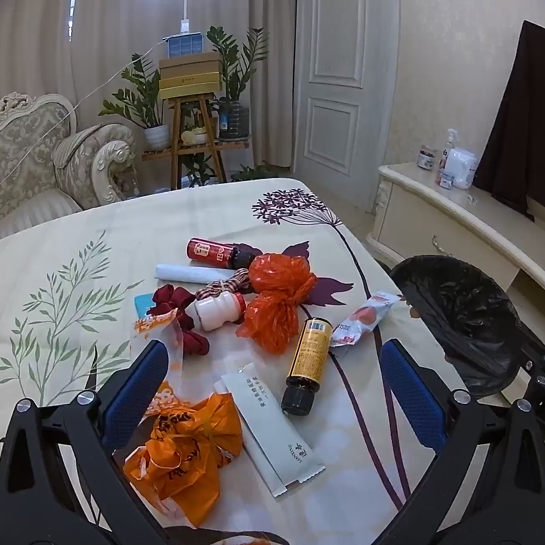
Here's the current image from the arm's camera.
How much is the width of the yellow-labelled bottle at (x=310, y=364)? 21 mm or so.
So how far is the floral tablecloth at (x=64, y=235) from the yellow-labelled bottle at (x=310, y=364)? Looks like 415 mm.
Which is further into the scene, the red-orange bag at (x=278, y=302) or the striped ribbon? That's the striped ribbon.
